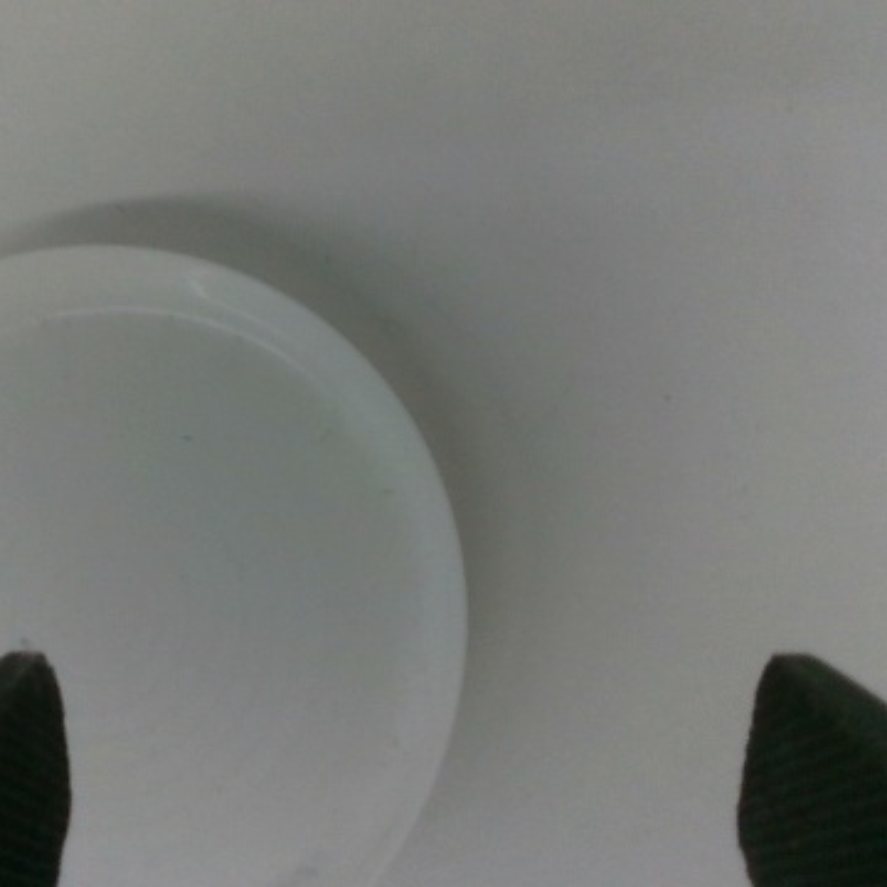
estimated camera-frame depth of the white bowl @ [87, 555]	29 cm
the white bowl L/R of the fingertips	left
